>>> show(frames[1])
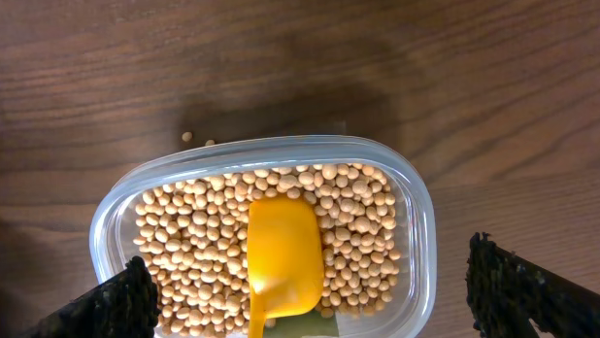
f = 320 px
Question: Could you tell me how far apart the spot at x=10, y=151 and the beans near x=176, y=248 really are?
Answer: 14.4 cm.

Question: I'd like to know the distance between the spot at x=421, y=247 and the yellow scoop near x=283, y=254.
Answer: 6.7 cm.

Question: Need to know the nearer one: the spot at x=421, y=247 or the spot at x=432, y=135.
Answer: The spot at x=421, y=247.

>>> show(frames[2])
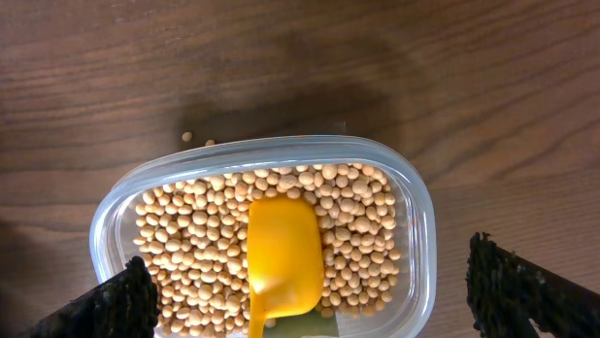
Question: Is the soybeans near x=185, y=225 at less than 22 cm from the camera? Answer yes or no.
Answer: Yes.

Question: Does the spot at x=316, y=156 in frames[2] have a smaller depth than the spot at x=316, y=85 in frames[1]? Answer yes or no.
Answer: Yes.

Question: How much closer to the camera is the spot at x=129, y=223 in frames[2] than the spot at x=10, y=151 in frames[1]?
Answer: 4.9 cm.

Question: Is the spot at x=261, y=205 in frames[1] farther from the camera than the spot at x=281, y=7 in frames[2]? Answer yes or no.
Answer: No.

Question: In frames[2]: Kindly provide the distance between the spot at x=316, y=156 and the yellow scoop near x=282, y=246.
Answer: 4.8 cm.

